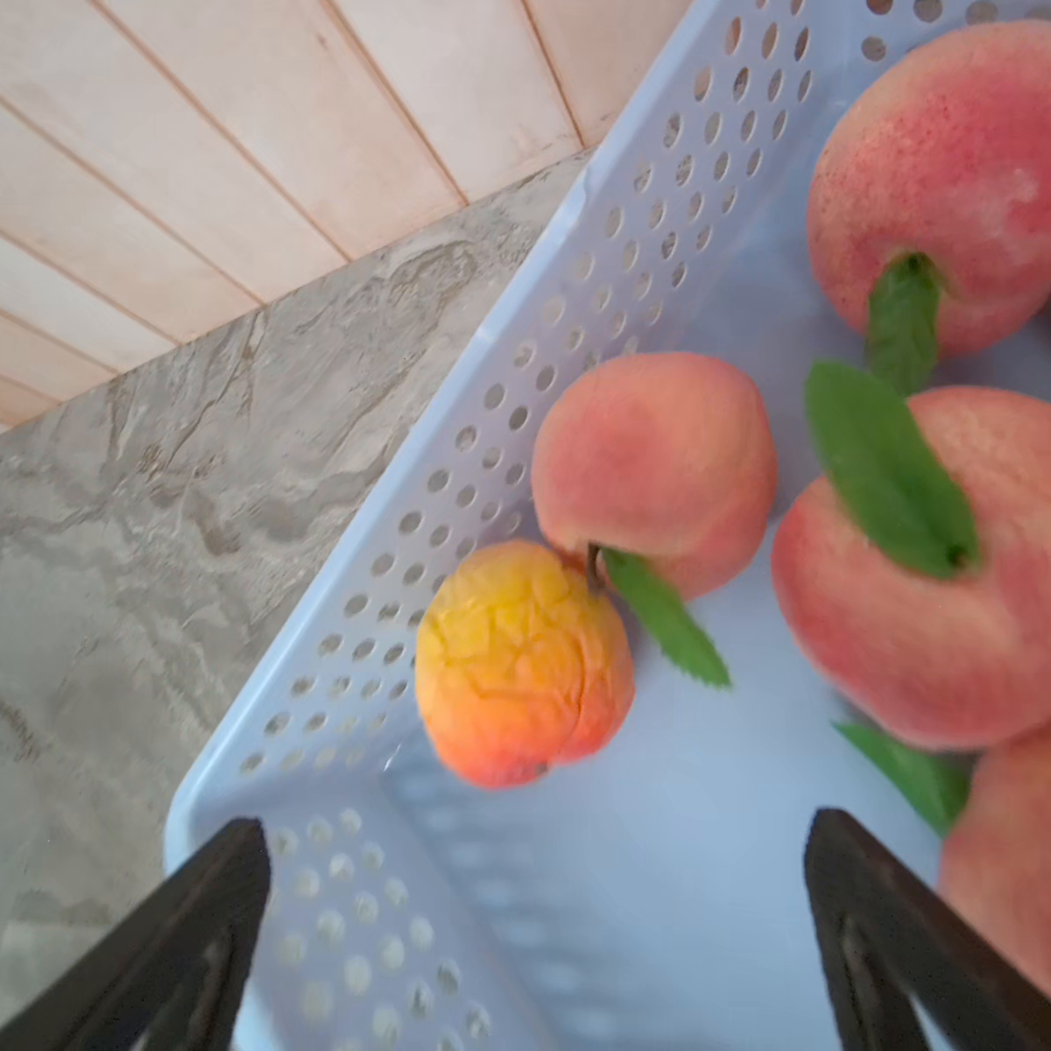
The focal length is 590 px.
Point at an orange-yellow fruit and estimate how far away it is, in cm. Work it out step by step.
Position in the image: (523, 651)
Opposite edges: (419, 703), (619, 616)
Apparent size = √((619 − 419)² + (703 − 616)²) = 218 px
Real size ≈ 6.3 cm
Depth = focal length × real size ÷ apparent size = 590 × 6.3 ÷ 218 = 17.1 cm
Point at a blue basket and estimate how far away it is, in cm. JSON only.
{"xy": [588, 910], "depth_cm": 19.7}
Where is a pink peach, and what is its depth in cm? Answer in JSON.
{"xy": [984, 155], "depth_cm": 13.0}
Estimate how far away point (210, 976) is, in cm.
8.3
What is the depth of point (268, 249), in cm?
32.4
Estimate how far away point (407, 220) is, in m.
0.31
